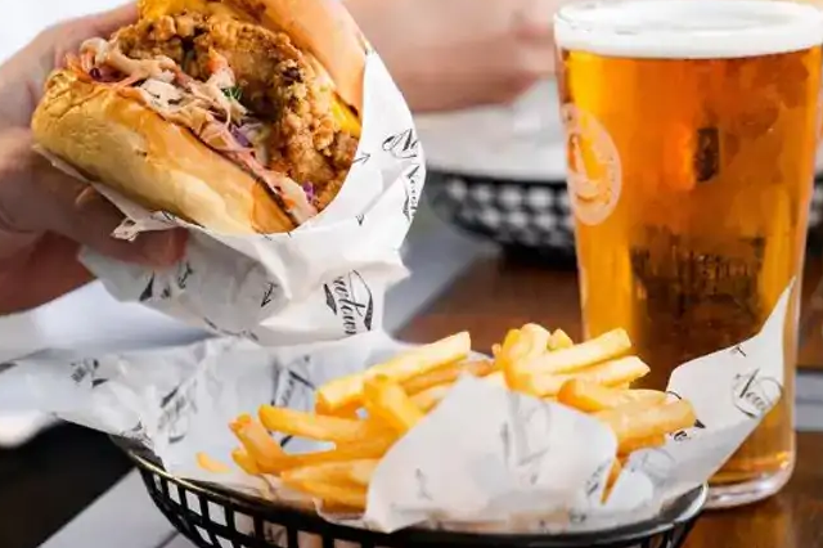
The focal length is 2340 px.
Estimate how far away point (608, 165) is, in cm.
79.0
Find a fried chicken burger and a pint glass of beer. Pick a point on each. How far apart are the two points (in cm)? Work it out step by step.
Fried chicken burger: pixel (217, 97), depth ~ 72.8 cm
Pint glass of beer: pixel (695, 182), depth ~ 77.5 cm
Offset across the image ~ 15.7 cm
Depth offset = 77.5 - 72.8 = 4.7 cm
Total distance = sqrt(offset across the image**2 + depth offset**2) = sqrt(15.7**2 + 4.7**2) = 16.4 cm
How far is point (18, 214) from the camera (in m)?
0.812
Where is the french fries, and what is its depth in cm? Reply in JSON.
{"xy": [427, 385], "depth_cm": 68.6}
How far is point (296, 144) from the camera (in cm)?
72.9
